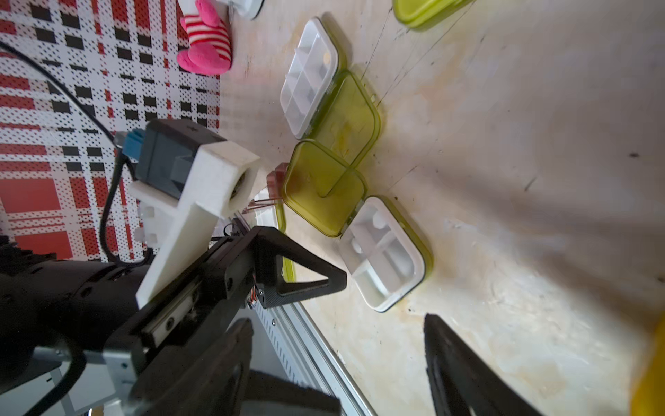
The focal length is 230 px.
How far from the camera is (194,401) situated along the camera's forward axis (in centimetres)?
6.6

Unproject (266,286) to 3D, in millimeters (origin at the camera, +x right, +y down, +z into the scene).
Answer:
(-59, 67, 204)

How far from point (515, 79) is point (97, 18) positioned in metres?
0.67

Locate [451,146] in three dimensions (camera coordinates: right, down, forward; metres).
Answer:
(0.072, -0.033, 0.144)

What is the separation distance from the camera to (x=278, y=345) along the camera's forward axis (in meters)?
0.37

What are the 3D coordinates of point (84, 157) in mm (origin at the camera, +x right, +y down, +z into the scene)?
(-523, -92, 485)

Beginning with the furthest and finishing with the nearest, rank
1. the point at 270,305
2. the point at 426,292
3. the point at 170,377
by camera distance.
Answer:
the point at 270,305 → the point at 426,292 → the point at 170,377

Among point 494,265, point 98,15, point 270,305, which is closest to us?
point 494,265

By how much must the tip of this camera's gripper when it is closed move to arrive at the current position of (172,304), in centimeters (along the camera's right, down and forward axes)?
(-8.7, -0.1, 2.8)

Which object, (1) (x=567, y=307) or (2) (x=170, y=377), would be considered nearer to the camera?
(2) (x=170, y=377)

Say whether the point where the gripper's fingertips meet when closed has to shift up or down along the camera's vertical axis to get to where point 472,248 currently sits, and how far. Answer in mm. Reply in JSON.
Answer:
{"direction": "up", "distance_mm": 26}

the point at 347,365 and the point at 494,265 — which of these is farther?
the point at 347,365

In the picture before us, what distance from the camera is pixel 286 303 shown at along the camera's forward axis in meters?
0.21

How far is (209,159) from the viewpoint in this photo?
0.353ft

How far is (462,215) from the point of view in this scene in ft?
0.47

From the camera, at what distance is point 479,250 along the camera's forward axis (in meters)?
0.14

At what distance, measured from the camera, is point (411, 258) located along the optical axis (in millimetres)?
169

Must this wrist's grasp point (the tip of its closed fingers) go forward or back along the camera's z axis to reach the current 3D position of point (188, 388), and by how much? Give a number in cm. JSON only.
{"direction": "back", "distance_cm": 3.0}

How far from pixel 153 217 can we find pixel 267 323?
33.5cm

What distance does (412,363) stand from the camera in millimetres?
178

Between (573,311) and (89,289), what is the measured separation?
25.9cm

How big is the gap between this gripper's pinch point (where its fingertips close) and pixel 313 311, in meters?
0.21

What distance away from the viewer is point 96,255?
563 mm

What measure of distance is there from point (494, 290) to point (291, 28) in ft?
1.04

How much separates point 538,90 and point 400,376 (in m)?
0.20

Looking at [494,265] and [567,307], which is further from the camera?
[494,265]

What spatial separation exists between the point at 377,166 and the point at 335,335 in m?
0.18
